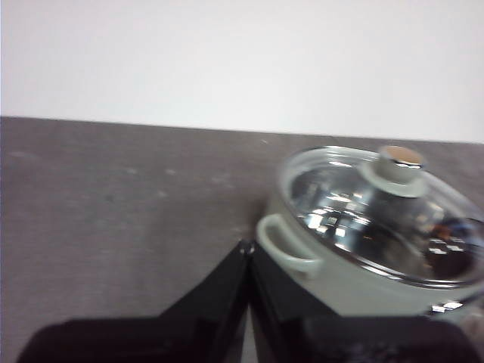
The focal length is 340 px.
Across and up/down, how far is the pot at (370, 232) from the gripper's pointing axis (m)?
You'd move 0.170 m to the right and 0.160 m down.
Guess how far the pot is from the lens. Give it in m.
Around 0.476 m.
